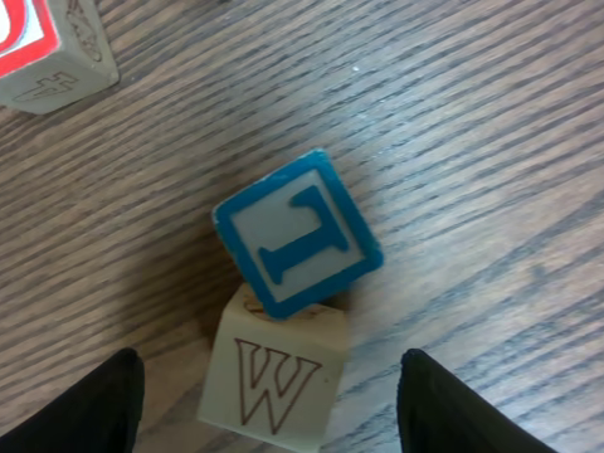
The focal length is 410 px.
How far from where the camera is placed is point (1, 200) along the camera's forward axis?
124 millimetres

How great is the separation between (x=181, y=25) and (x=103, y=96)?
3.2 cm

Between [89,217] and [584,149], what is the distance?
0.143 metres

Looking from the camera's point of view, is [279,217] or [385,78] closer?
[279,217]

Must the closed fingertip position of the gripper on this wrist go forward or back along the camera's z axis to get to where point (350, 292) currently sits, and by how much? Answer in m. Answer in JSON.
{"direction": "forward", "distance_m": 0.027}

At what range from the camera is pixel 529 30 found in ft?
0.373

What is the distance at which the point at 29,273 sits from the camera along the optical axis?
0.126 meters

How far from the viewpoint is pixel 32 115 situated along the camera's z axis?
121 mm

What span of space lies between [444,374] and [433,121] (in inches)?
2.68

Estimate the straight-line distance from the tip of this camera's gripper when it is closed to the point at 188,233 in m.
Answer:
0.049

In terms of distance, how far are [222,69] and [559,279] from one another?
11.2 centimetres

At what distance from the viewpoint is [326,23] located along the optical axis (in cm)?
11.5

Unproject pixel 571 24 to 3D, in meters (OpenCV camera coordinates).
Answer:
(0.070, -0.053, 0.113)

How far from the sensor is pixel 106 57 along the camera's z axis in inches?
4.43

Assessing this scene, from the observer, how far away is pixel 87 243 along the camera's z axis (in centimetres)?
12.4

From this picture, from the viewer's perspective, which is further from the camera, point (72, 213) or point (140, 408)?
point (72, 213)

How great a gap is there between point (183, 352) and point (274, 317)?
1.96 inches

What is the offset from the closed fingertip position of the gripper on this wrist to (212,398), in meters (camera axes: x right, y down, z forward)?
(-0.012, 0.007, 0.000)

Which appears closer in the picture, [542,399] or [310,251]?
[310,251]

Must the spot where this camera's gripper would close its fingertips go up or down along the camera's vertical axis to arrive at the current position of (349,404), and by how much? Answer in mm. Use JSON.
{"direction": "down", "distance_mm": 20}

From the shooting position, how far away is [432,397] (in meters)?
0.078

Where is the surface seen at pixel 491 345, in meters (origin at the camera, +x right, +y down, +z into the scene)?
(0.054, 0.034, 0.122)

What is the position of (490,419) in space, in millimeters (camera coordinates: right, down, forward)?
(29, 30, 66)

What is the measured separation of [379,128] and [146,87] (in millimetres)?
70

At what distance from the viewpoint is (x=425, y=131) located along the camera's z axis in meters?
0.117
